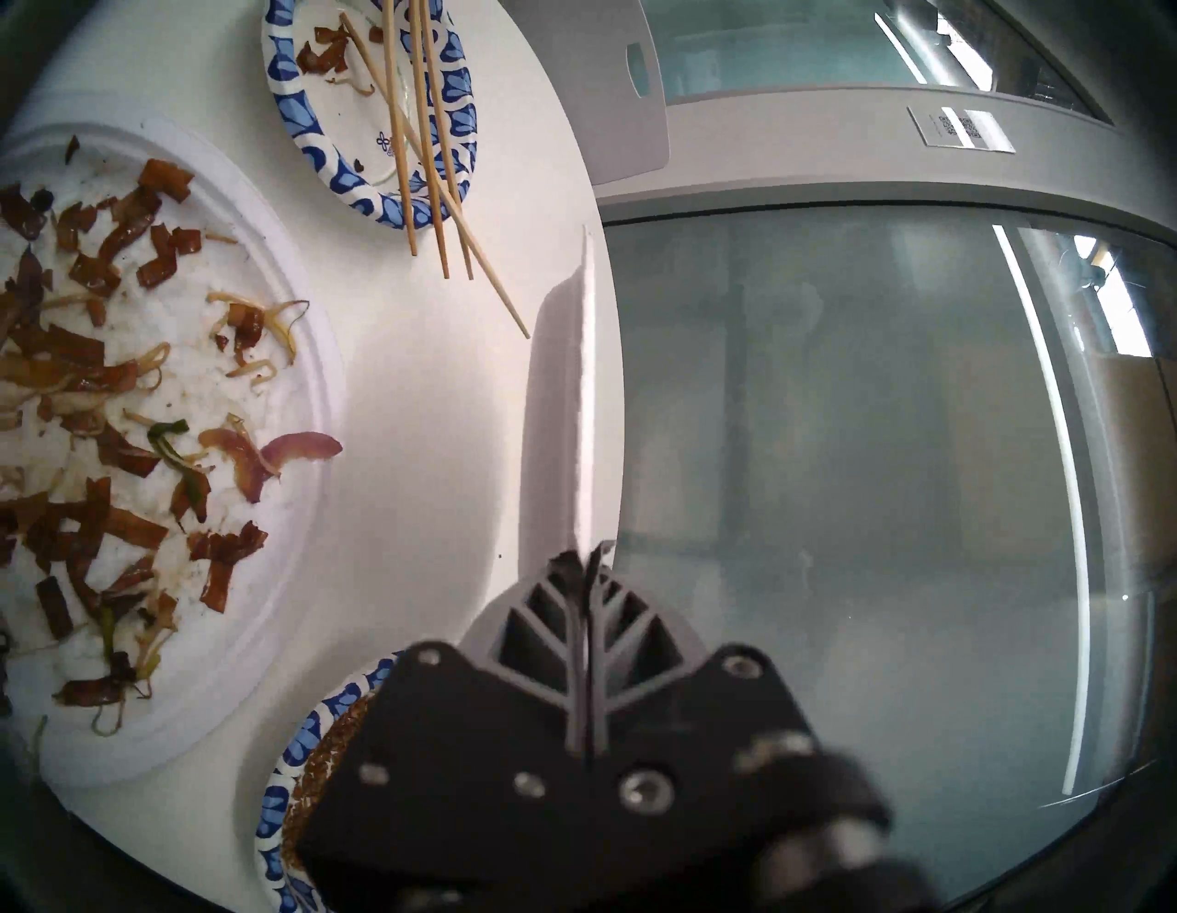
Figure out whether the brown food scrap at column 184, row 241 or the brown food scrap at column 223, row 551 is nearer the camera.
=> brown food scrap at column 184, row 241
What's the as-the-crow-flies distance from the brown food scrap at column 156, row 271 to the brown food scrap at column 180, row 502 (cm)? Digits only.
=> 9.8
